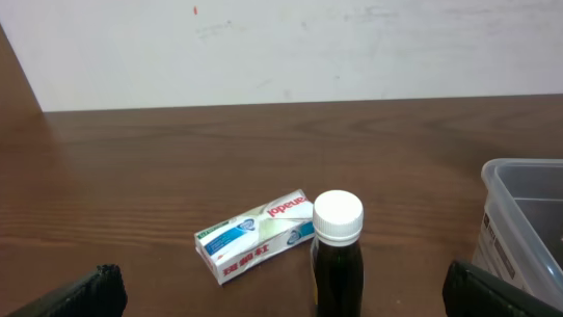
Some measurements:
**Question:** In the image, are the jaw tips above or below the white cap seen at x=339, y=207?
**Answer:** below

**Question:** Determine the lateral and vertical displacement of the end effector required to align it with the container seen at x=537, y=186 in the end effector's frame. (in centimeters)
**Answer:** right by 19.4, down by 5.5

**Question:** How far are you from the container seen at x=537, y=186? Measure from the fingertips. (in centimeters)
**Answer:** 24.8

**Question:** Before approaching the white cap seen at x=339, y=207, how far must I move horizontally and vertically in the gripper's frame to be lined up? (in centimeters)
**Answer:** right by 3.7, down by 3.9

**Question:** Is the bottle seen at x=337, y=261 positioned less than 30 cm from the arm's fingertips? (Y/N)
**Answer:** Y

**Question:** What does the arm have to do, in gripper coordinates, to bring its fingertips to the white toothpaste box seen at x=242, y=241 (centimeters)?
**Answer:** left by 2.8, down by 11.7, forward by 15.7

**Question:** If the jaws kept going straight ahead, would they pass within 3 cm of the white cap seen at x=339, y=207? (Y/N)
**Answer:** N

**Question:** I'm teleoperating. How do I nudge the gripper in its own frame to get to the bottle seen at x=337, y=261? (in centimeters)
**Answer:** right by 3.7, down by 7.0, forward by 8.2

